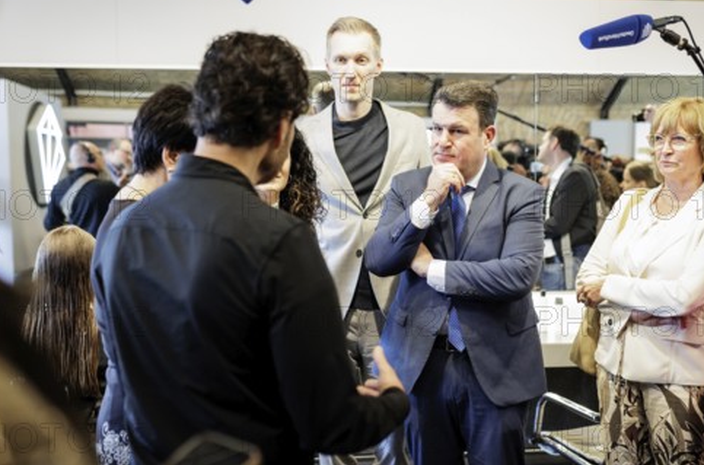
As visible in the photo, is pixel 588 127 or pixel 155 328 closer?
pixel 155 328

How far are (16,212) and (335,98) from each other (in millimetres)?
2146

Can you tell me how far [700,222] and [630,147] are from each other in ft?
7.44

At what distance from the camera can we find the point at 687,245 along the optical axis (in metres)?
2.49

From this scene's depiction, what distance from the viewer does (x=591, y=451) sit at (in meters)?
3.16

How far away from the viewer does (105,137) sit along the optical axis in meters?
4.69

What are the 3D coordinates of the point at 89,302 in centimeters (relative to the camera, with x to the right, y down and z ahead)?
(-76, 20, 246)

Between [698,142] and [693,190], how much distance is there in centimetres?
15

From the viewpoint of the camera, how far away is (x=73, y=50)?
4392mm

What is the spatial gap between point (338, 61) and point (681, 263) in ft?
4.45

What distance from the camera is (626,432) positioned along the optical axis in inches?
101

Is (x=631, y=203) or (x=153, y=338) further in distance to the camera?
(x=631, y=203)

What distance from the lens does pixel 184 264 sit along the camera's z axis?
1386 millimetres

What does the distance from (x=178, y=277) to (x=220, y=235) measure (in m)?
0.10

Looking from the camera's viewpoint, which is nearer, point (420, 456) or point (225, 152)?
point (225, 152)

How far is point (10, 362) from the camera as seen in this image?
472mm

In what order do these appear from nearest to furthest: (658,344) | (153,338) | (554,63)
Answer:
(153,338) < (658,344) < (554,63)

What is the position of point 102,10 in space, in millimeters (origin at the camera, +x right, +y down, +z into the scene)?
(-1285, -1143, 4381)

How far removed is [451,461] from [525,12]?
108 inches

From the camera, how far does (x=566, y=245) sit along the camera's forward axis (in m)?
4.36

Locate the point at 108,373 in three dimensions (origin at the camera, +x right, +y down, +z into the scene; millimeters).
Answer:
(-598, 348, 2074)

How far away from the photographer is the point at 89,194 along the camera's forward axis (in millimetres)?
4257

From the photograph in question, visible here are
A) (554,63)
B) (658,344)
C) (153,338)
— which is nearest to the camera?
(153,338)
